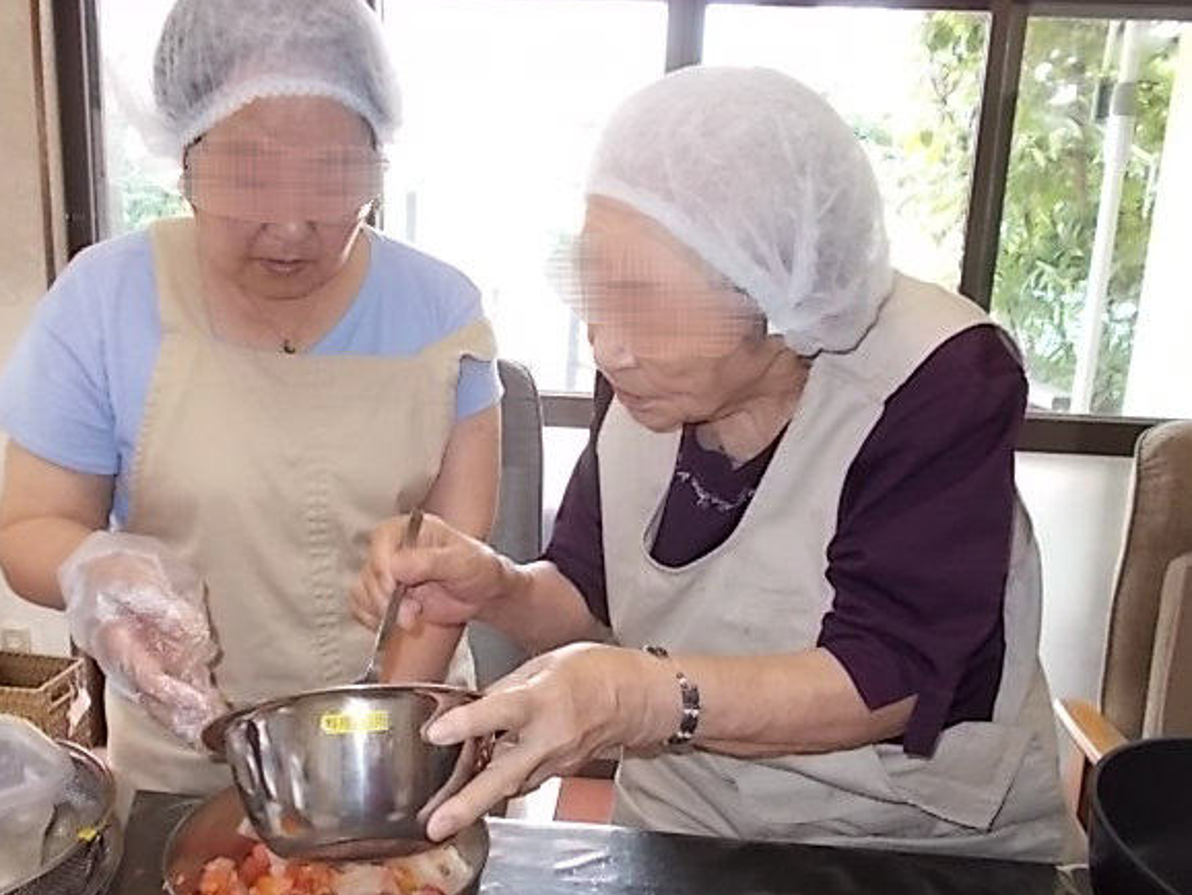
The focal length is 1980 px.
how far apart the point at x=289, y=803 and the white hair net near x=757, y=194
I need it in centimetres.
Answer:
56 centimetres
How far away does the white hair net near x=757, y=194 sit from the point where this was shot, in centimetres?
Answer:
146 centimetres
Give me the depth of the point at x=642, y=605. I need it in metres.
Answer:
1.68 metres
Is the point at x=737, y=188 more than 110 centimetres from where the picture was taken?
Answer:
yes
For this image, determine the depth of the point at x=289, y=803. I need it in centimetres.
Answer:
140 centimetres
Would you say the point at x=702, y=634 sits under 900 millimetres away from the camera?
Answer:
no
